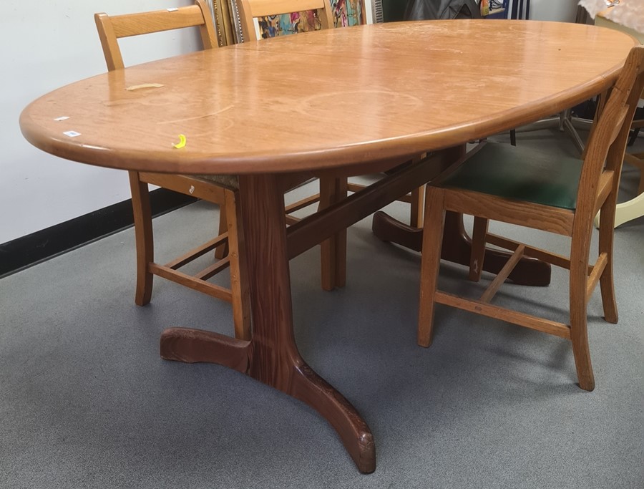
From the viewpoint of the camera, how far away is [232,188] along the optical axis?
4.89 ft

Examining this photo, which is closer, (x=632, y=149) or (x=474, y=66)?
(x=474, y=66)

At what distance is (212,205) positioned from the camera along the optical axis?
280 centimetres

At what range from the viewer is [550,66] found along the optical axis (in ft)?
4.58

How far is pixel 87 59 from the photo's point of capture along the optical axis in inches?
90.7

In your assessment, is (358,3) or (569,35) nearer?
(569,35)

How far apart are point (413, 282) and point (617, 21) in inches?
62.8

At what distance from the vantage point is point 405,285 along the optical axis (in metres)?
2.05

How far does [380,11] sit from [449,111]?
256 cm

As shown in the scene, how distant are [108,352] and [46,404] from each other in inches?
9.6

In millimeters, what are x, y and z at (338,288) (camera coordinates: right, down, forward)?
(60, 155, 2041)

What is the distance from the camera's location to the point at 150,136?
0.94 m

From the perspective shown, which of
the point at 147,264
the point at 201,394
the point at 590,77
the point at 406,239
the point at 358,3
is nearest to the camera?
the point at 590,77

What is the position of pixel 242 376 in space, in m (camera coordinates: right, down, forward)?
(-0.22, 0.37, 1.61)

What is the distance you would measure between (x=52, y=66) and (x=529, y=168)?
5.82 feet

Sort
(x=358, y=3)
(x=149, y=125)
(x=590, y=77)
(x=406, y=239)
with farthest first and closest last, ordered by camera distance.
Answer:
(x=358, y=3)
(x=406, y=239)
(x=590, y=77)
(x=149, y=125)

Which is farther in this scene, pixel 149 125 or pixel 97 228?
pixel 97 228

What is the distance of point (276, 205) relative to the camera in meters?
1.29

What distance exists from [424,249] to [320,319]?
0.46m

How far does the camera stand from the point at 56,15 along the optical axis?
7.09ft

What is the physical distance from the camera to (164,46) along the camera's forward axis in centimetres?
257

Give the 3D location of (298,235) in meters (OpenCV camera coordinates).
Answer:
(-0.06, -0.02, 1.50)

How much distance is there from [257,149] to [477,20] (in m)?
1.73
